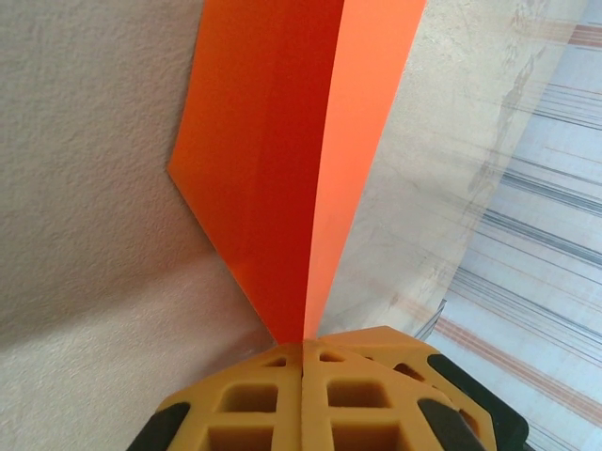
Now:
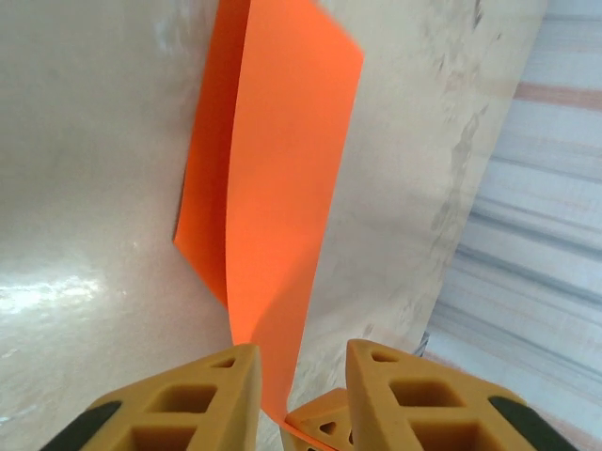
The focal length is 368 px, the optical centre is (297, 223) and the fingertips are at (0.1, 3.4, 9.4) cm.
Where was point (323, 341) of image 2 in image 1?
[349, 314]
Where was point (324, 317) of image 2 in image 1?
[355, 288]
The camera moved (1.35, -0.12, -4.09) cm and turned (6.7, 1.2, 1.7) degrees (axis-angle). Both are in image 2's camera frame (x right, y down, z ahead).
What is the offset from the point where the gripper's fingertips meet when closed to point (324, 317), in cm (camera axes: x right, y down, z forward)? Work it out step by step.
In image 1: (355, 288)
Lens distortion: small
Corrected for the turn = (355, 288) rotated by (-6.7, -1.2, -1.7) degrees = (351, 332)
Parallax in x = 351 − 324 = 27 px
Pixels from centre = 351 − 297 = 54 px
Depth = (focal length × move right − pixels from centre × move ahead) ÷ parallax = (368 × 1.35 − 54 × (-4.09)) ÷ 27 = (496.8 − (-220.86)) ÷ 27 = 717.66 ÷ 27 = 26.6 cm
Right of the camera = (x − centre x) × depth ÷ focal length = (324 − 297) × 26.6 ÷ 368 = 2.0 cm
Down from the camera = (y − centre y) × depth ÷ focal length = (317 − 223) × 26.6 ÷ 368 = 6.8 cm
From the fingertips = (right, down, depth) − fingertips = (2.0, 6.8, 26.6) − (0.1, 3.4, 9.4) = (1.9, 3.4, 17.2) cm
Between the fingers? no
